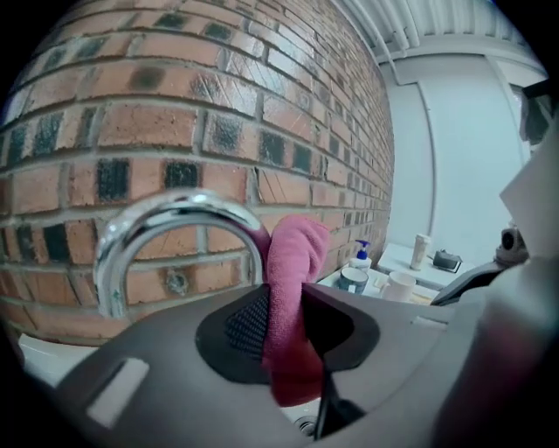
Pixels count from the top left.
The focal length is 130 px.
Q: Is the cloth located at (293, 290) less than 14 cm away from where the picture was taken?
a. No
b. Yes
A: b
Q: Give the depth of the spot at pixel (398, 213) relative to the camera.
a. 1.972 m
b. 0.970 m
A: b
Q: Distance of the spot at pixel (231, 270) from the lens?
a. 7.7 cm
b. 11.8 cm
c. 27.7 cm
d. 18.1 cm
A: d
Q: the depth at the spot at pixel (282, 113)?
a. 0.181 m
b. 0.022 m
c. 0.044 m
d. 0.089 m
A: a
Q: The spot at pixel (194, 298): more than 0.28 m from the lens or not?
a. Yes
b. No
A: b
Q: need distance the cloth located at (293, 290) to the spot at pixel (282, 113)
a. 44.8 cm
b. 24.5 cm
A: b
